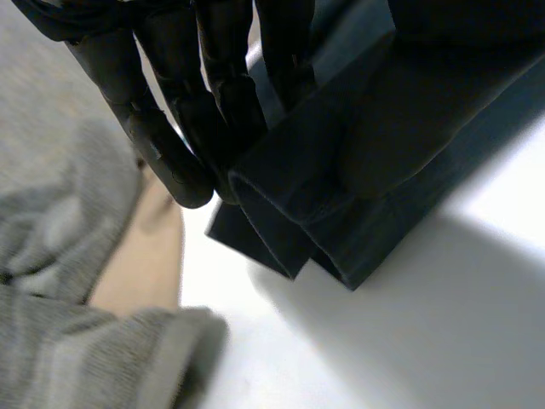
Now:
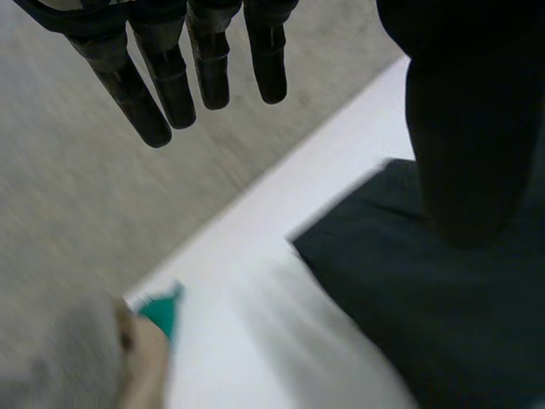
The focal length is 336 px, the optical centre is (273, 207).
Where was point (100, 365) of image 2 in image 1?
[115, 162]
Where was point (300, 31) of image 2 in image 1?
out of view
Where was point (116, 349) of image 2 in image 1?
[129, 156]
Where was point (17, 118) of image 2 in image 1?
out of view
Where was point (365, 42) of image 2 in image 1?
out of view
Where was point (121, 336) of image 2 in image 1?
[133, 153]
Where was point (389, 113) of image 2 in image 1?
out of view
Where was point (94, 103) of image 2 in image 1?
out of view
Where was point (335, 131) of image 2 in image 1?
out of view
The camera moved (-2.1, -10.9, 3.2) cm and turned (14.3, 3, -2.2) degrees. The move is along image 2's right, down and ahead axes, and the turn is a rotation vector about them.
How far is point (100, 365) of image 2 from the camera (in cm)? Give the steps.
In image 1: (115, 162)
Lens distortion: small
Without the rotation = (115, 162) rotated by (-14.3, -3, 2.2) degrees = (94, 240)
Disparity in y = 240 - 365 = -125 px
Pixels from centre = 240 - 207 = 33 px
Depth = (focal length · move down - pixels from centre · move ahead) / disparity = (336 · (-10.9) - 33 · 3.2) / (-125) = (-3662.4 - 105.6) / (-125) = -3768 / (-125) = 30.1 cm
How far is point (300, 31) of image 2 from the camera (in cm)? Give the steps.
In image 1: out of view, so can't triangulate
Depth by eye ≈ 65.2 cm
